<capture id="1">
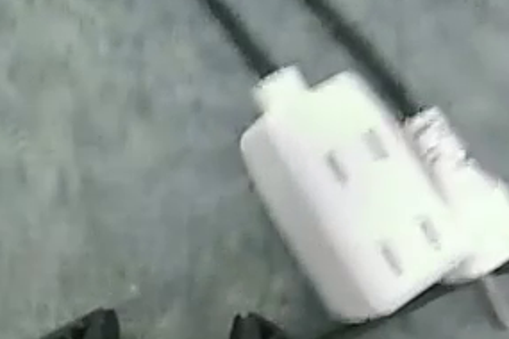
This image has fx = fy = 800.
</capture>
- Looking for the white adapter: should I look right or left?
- Right
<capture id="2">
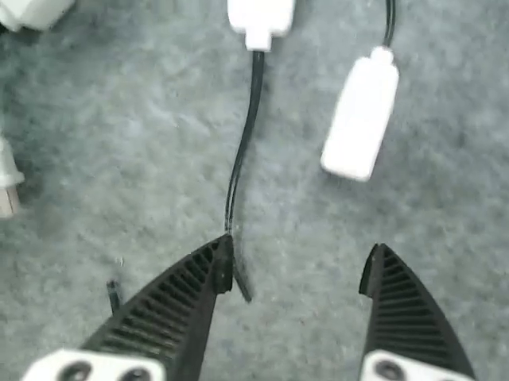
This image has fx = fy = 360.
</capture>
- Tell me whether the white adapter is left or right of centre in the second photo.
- Right
